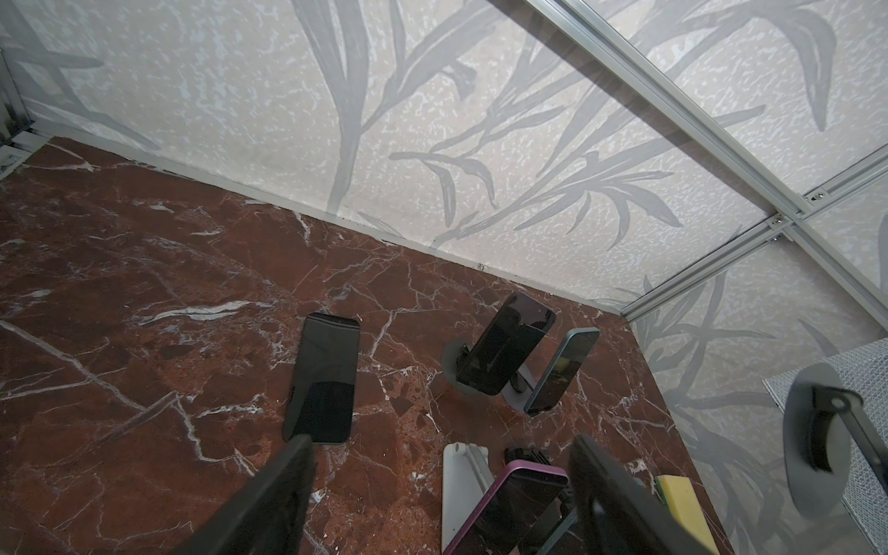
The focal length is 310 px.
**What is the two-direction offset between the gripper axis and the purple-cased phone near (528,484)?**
8.2cm right, 20.2cm down.

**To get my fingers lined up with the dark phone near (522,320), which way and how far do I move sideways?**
10.7cm right.

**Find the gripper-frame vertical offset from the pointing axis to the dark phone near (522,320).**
13.8cm down.

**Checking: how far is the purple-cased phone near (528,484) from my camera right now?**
28.7cm.

